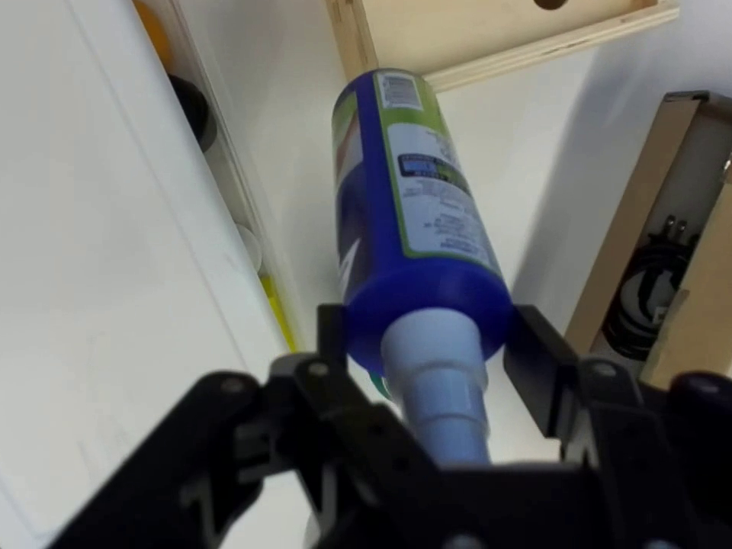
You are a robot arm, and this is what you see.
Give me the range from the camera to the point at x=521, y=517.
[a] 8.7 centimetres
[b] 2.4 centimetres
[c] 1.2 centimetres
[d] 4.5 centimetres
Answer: [a]
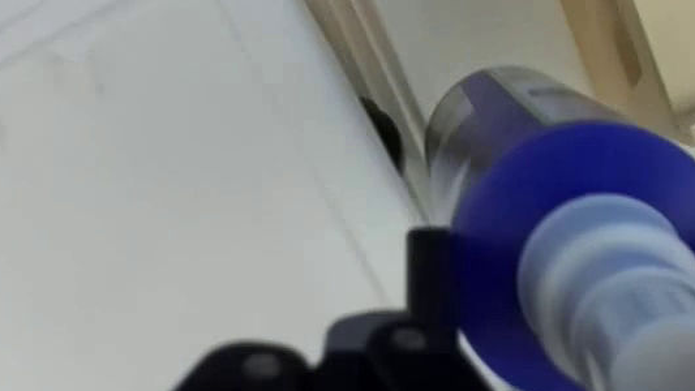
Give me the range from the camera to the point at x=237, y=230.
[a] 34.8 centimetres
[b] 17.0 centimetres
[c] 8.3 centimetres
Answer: [a]
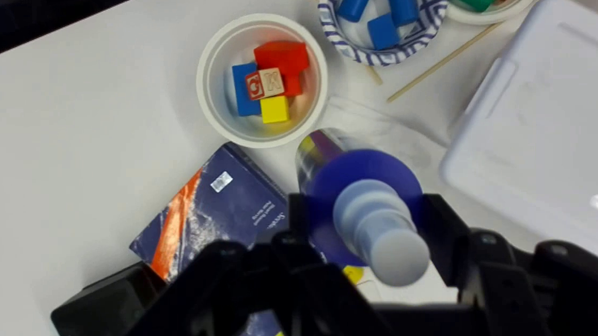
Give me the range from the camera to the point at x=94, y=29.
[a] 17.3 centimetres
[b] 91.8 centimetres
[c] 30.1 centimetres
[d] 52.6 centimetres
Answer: [d]
